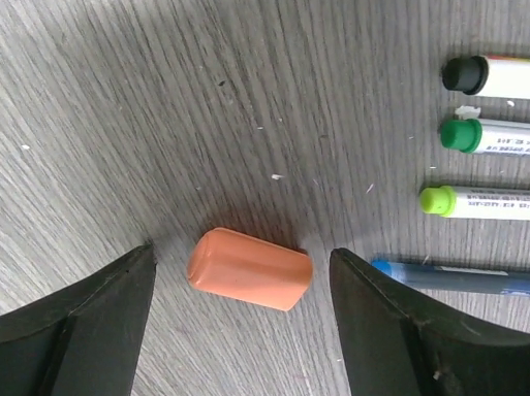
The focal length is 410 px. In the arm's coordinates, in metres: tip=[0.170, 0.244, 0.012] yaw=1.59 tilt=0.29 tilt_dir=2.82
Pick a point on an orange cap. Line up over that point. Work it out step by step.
Orange cap: pixel (244, 267)
Going straight down, the gripper lands at: (240, 253)
Gap right in the image ≈ 0.001 m
Gap up in the image ≈ 0.004 m
Image right, in the arm's axes = (cos(yaw), sin(yaw)) = (cos(1.59), sin(1.59)) = (-0.019, 1.000)
Image up, in the arm's axes = (-sin(yaw), cos(yaw)) = (-1.000, -0.019)
Move = gap right * image right + gap up * image up = 0.001 * (-0.019, 1.000) + 0.004 * (-1.000, -0.019) = (-0.004, 0.001) m
Target = tip + move = (0.170, 0.244) + (-0.004, 0.001) = (0.166, 0.245) m
Distance to move = sqrt((-0.004)^2 + 0.001^2) = 0.004 m
Lined up already (within 0.02 m)? 0.004 < 0.02, so yes
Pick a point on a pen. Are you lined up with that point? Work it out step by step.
Pen: pixel (445, 200)
Going straight down, the gripper lands at: (240, 253)
Gap right in the image ≈ 0.068 m
Gap up in the image ≈ 0.024 m
Image right, in the arm's axes = (cos(yaw), sin(yaw)) = (cos(1.59), sin(1.59)) = (-0.019, 1.000)
Image up, in the arm's axes = (-sin(yaw), cos(yaw)) = (-1.000, -0.019)
Move = gap right * image right + gap up * image up = 0.068 * (-0.019, 1.000) + 0.024 * (-1.000, -0.019) = (-0.025, 0.068) m
Target = tip + move = (0.170, 0.244) + (-0.025, 0.068) = (0.145, 0.312) m
Distance to move = sqrt((-0.025)^2 + 0.068^2) = 0.072 m
Lined up (within 0.02 m)? 0.072 >= 0.02, so no
